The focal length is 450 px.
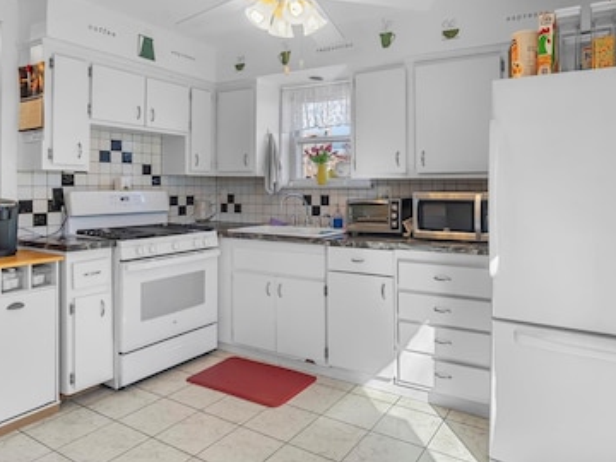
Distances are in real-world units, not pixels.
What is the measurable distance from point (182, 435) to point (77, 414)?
70 cm

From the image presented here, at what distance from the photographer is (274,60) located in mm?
3682

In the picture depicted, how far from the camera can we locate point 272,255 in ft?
10.7

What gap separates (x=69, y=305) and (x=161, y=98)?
1715mm

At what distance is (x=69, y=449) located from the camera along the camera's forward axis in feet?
8.04

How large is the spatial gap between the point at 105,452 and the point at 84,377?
0.65m

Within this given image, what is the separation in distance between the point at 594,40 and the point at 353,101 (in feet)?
5.70

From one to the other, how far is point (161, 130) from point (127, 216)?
723mm

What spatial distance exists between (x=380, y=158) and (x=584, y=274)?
170cm

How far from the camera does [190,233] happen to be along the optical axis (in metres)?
3.36

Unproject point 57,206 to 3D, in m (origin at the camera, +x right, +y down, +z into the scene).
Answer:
(-1.74, -0.19, 3.45)

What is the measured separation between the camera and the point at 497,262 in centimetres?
195

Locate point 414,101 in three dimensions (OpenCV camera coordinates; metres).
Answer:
(0.74, -0.89, 2.98)

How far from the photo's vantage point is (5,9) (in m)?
3.09

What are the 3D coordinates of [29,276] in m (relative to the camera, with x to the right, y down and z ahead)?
(-1.45, 0.22, 2.63)

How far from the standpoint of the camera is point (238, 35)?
375cm

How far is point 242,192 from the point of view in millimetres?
4302

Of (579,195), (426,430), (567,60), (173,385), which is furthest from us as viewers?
(173,385)

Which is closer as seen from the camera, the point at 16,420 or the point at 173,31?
the point at 16,420

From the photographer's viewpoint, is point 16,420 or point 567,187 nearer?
point 567,187

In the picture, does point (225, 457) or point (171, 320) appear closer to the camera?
point (225, 457)

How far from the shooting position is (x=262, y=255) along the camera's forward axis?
3.33 meters

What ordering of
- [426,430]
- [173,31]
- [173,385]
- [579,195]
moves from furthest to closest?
[173,31] > [173,385] > [426,430] > [579,195]
